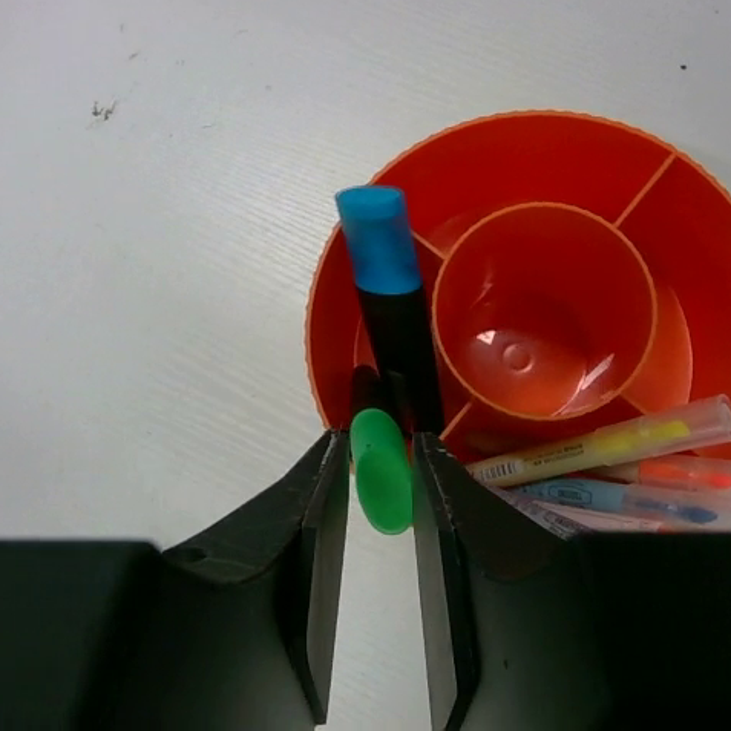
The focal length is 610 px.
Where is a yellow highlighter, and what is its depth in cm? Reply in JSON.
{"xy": [705, 423], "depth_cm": 17.7}
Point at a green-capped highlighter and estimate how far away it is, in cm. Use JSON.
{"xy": [385, 478], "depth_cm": 16.0}
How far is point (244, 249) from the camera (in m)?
0.31
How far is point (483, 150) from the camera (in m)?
0.22
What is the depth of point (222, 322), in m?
0.31
